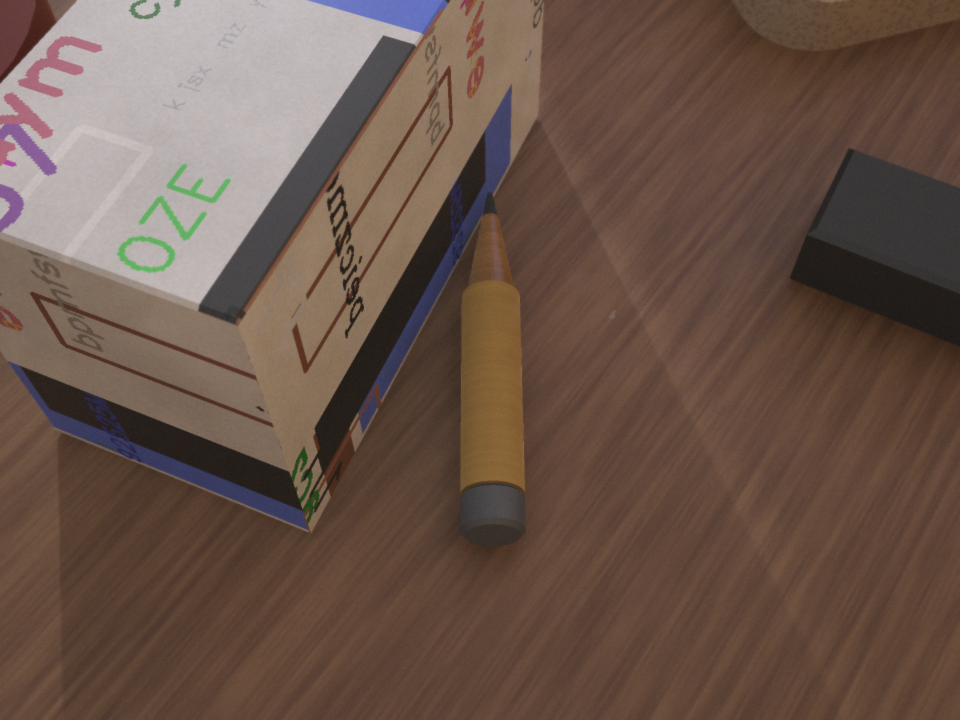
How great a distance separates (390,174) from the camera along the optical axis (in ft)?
0.639

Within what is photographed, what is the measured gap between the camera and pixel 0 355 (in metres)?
0.245

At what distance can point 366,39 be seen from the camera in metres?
0.187

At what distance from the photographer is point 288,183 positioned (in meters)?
0.170

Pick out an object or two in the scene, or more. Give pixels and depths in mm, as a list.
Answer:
- marker (491, 396): 223 mm

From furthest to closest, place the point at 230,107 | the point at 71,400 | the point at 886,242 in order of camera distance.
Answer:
the point at 886,242
the point at 71,400
the point at 230,107

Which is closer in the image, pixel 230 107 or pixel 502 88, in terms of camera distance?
pixel 230 107

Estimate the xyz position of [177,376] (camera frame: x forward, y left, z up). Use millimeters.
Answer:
(181, 51, -3)

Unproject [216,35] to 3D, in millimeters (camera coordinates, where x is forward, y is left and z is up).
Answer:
(188, 46, 56)

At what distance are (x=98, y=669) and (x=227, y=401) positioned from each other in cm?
6.6

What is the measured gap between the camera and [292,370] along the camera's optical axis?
0.597 feet

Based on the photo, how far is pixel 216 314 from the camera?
157 mm

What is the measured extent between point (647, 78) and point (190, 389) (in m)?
0.164

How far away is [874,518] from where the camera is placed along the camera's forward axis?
22.2 centimetres

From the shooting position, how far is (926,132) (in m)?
0.279

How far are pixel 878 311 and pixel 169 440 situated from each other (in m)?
0.158

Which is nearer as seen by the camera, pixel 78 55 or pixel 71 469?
pixel 78 55
